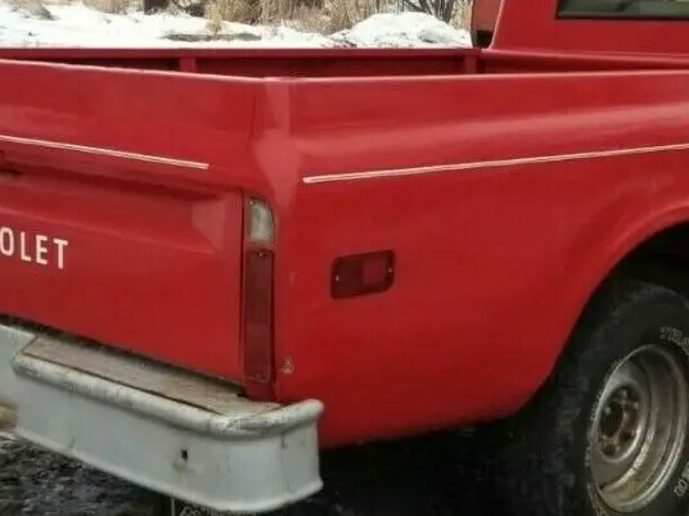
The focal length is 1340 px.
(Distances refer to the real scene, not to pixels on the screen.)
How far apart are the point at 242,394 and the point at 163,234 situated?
0.38 m

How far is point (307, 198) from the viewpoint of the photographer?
2.59m

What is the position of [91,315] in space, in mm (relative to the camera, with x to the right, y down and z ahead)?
(-547, 124, 2995)

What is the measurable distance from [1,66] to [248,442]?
117cm

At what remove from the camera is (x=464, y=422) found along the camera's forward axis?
3025mm

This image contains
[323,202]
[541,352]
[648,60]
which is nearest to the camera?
[323,202]

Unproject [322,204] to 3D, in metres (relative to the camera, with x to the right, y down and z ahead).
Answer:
(-0.04, -0.10, 2.61)

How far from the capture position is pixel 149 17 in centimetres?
2677

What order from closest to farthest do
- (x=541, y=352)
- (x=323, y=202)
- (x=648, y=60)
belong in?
(x=323, y=202) → (x=541, y=352) → (x=648, y=60)

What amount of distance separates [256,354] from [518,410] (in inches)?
32.8

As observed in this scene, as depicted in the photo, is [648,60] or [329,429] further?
[648,60]

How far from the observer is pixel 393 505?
12.9ft

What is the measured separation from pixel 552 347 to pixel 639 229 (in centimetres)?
40

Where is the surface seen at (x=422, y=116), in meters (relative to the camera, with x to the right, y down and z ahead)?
(0.16, -0.30, 2.82)

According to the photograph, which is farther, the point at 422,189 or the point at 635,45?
the point at 635,45

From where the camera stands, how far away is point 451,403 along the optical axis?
116 inches

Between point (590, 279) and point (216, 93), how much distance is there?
3.36ft

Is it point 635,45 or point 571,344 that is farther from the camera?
point 635,45

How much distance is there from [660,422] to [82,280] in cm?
161

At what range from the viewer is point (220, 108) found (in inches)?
106

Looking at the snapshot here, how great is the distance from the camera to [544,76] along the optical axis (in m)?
3.09

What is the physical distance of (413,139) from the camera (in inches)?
110

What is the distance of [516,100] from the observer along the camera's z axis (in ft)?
9.85
